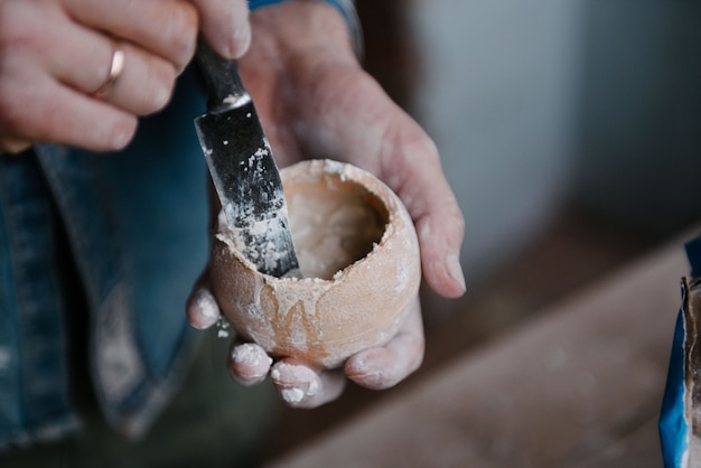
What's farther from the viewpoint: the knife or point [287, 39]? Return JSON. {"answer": "point [287, 39]"}
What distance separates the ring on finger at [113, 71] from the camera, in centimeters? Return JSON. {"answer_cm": 45.7}
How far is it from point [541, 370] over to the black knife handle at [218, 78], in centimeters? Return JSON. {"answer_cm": 22.3}
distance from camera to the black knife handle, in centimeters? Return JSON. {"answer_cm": 45.9}
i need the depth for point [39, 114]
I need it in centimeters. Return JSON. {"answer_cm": 44.8}
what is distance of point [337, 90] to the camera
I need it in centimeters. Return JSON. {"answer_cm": 51.3}
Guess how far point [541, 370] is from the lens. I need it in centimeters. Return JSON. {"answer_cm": 57.9}
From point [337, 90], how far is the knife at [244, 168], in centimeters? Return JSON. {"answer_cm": 8.6}
